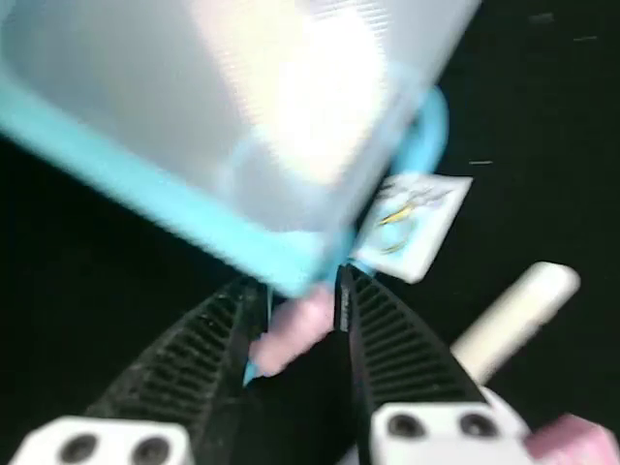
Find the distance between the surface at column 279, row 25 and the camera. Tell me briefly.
Roughly 153 mm from the viewpoint.
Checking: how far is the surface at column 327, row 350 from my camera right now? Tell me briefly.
The surface at column 327, row 350 sits about 147 mm away.
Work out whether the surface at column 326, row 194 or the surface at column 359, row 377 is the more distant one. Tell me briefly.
The surface at column 326, row 194 is further.
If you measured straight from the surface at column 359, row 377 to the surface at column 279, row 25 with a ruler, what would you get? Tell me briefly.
They're about 120 mm apart.
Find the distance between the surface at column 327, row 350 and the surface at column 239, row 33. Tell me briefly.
Just about 112 mm.
